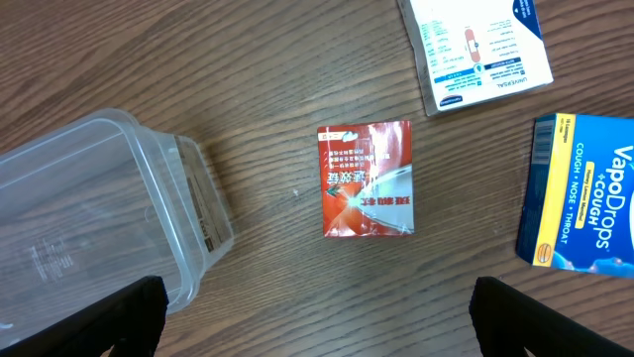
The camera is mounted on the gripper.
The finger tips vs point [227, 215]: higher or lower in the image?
lower

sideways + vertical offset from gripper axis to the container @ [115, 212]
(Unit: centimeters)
left: 19.4 cm, down: 8.9 cm

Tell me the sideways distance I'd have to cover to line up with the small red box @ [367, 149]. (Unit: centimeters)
right: 3.9 cm

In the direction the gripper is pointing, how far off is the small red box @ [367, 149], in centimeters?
roughly 15.8 cm

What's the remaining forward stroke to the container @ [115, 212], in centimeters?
roughly 19.4 cm

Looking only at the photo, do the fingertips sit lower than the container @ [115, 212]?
yes

